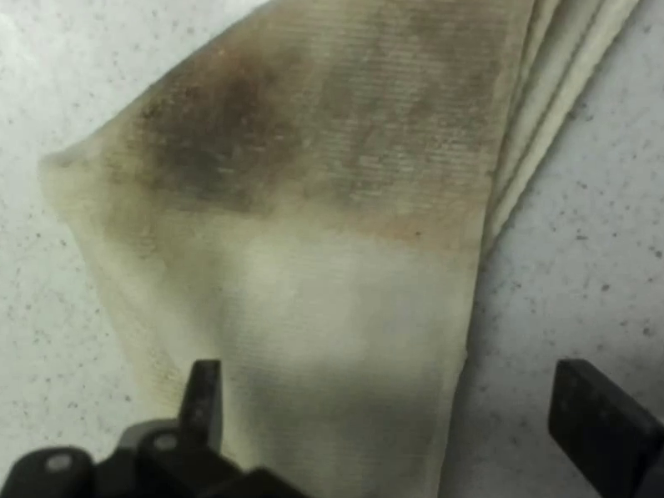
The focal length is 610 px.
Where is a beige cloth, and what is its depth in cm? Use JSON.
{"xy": [272, 201], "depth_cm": 18.2}
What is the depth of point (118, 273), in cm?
18.4
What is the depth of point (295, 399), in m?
0.19
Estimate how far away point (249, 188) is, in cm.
18.3
